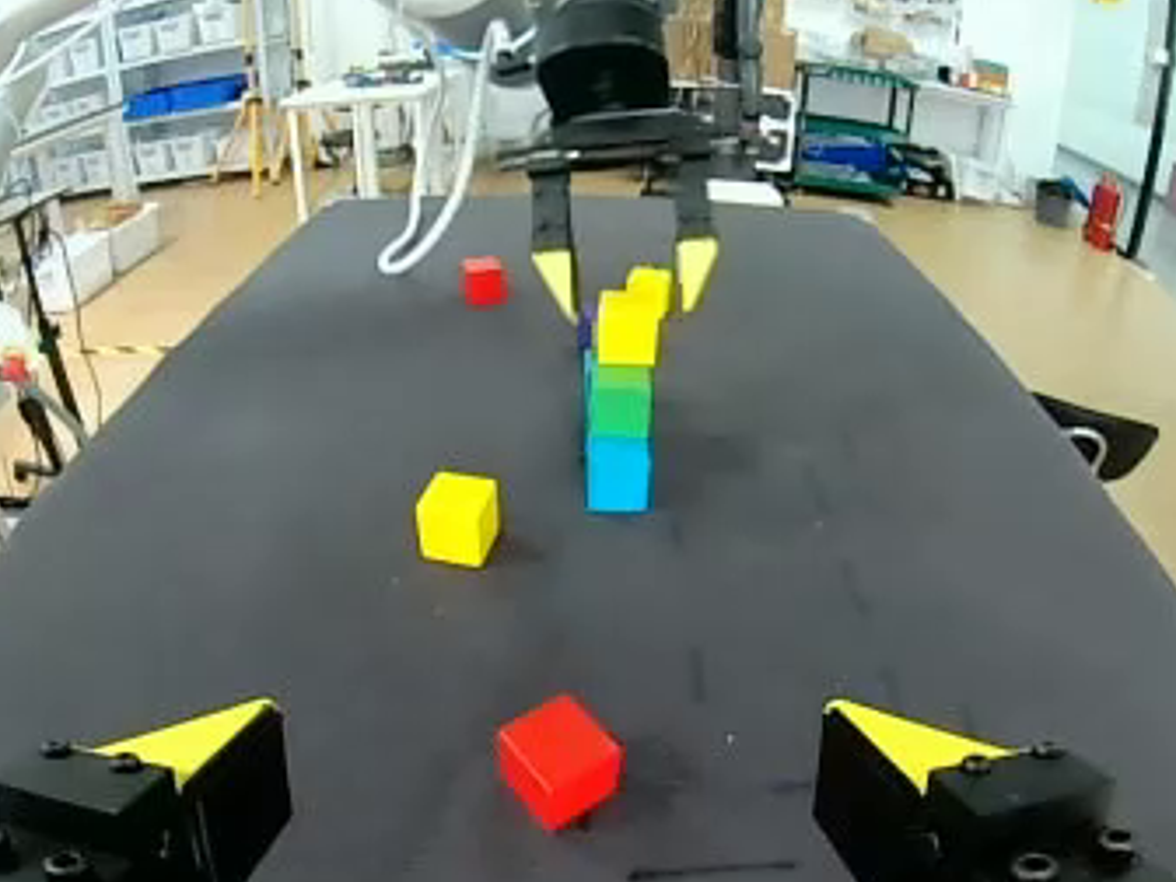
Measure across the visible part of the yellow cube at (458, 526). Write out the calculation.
True size ≈ 4.3 cm
Endpoints: (458, 474), (458, 565)
Apparent size = 565 - 474 = 91 px
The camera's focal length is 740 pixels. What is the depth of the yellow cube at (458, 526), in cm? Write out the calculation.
Distance = focal length · true size / apparent size = 740 · 4.3 / 91 = 35.0 cm
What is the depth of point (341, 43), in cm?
394.0
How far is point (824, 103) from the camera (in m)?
3.954
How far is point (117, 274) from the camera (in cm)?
282.6
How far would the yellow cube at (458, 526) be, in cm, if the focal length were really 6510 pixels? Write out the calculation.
Distance = focal length · true size / apparent size = 6510 · 4.3 / 91 = 307.6 cm
